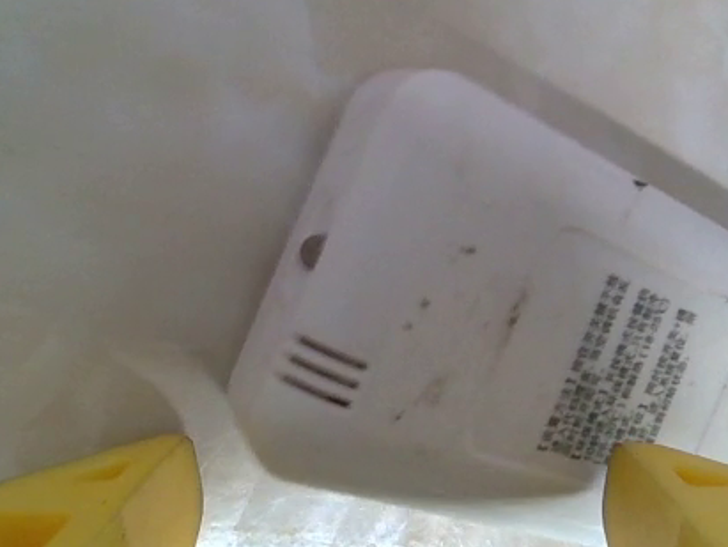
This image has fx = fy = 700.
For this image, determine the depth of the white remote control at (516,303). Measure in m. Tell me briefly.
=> 0.088 m, roughly.
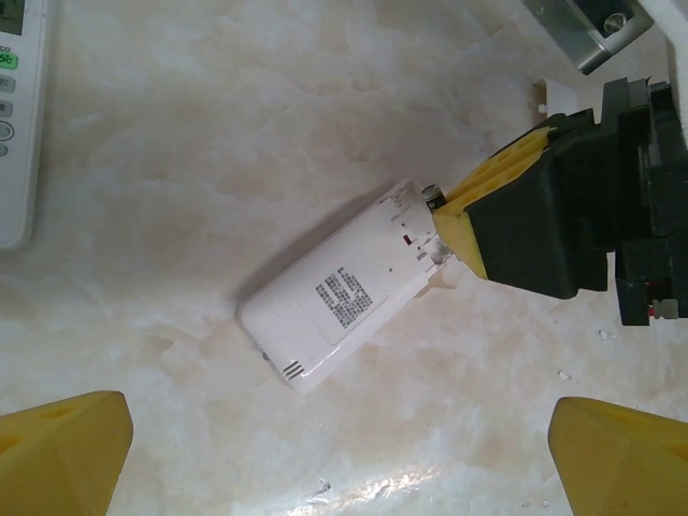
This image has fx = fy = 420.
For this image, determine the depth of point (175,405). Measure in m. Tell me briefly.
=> 0.192 m, roughly.
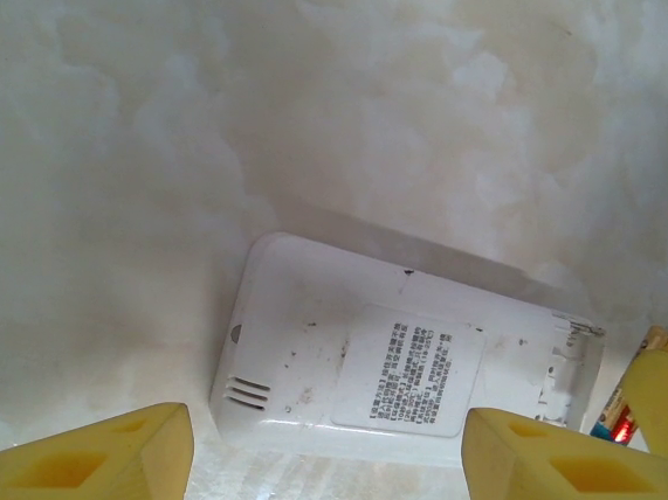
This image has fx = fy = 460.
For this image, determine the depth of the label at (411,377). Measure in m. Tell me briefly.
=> 0.120 m, roughly.
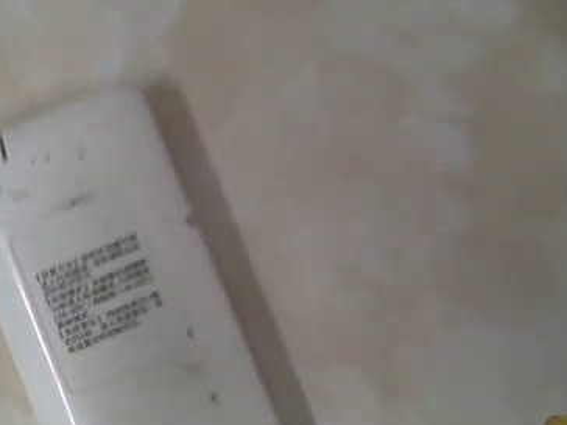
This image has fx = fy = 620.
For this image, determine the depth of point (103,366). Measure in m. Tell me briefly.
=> 0.141 m, roughly.
